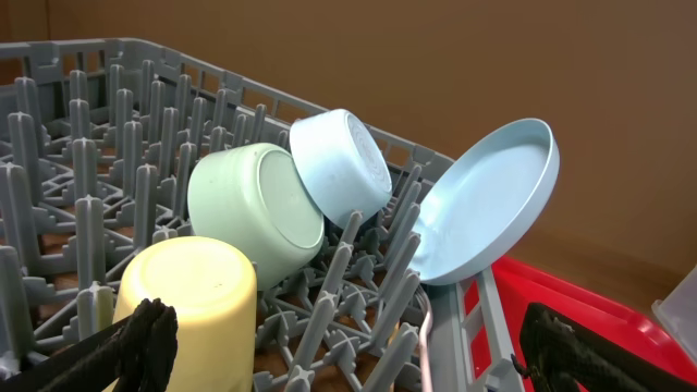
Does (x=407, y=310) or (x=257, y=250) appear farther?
(x=407, y=310)

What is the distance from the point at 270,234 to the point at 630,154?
2.051 feet

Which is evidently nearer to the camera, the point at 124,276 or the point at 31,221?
the point at 124,276

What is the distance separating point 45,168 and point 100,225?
0.526 feet

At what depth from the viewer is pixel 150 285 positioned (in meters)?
0.145

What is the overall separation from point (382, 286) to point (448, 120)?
0.357 meters

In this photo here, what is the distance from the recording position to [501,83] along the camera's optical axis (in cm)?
54.7

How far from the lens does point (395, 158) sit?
50.1 cm

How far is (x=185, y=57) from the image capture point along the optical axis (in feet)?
1.536

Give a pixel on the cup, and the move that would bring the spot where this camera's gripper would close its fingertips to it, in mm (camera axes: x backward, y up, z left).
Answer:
[190, 294], offset (-53, -7, 66)

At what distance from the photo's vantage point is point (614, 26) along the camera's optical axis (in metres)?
0.496

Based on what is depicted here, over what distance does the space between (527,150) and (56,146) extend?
0.472m

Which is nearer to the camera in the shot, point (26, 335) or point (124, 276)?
point (124, 276)

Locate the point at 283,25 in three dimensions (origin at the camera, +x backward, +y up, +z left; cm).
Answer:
(-54.5, 26.6, 10.2)

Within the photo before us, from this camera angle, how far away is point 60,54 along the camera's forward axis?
381 mm

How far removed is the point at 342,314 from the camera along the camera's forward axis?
30.3cm

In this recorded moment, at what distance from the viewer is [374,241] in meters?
0.390

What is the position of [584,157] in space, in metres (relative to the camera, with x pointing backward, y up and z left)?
(-0.587, 0.066, -0.393)
